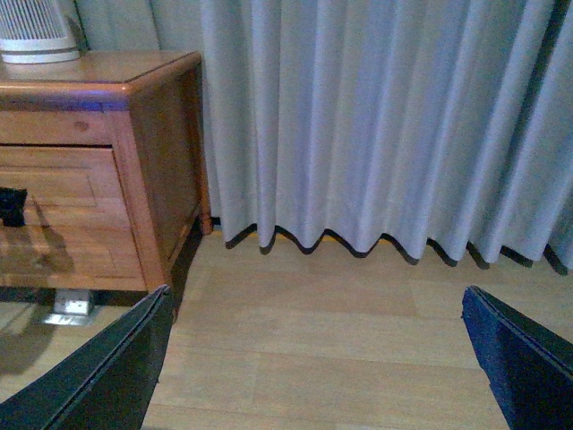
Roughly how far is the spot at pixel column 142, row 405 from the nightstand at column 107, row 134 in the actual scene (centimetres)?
51.5cm

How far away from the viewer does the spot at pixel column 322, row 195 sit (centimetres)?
90.0cm

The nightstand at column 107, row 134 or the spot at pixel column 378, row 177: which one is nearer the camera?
the nightstand at column 107, row 134

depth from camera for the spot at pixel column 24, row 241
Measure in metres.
0.621m

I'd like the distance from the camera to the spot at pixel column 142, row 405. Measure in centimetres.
8.5cm

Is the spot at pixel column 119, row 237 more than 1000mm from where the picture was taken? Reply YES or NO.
NO

